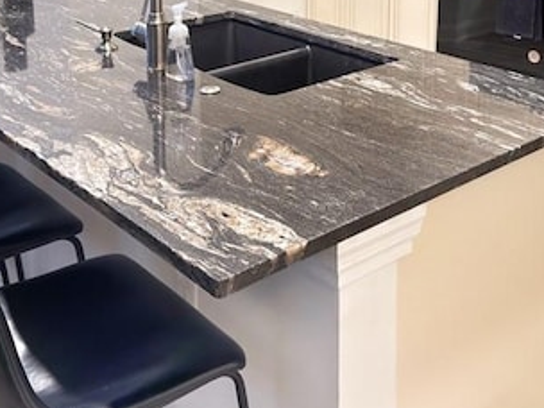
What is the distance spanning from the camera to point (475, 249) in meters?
1.82

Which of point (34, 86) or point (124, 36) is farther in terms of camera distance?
point (124, 36)

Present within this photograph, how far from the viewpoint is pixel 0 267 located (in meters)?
2.50

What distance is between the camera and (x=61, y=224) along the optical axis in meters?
2.19

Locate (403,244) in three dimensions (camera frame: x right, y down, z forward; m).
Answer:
(0.23, 0.07, 1.62)

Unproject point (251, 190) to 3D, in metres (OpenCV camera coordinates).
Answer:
(-0.03, -0.02, 1.61)

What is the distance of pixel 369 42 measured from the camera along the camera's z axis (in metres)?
2.61

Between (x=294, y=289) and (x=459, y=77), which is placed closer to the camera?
(x=294, y=289)

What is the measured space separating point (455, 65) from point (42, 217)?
3.53 ft

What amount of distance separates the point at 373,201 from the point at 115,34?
1.46 meters

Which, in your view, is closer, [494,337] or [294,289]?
[294,289]

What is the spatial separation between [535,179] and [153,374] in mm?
892

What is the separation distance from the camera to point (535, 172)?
1926 millimetres

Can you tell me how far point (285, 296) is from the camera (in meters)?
1.68

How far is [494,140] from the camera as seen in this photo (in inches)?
70.8

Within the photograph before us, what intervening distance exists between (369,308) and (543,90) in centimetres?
82

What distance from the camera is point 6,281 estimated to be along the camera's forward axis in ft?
8.26

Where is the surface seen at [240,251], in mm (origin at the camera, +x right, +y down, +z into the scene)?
(-45, 69, 1386)

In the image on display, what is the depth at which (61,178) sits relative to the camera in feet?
5.63

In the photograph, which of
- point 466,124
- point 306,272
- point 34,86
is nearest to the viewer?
point 306,272

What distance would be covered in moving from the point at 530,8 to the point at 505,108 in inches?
105

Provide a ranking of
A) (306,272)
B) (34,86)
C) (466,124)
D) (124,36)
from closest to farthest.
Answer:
(306,272) → (466,124) → (34,86) → (124,36)

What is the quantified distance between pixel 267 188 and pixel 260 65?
105 cm
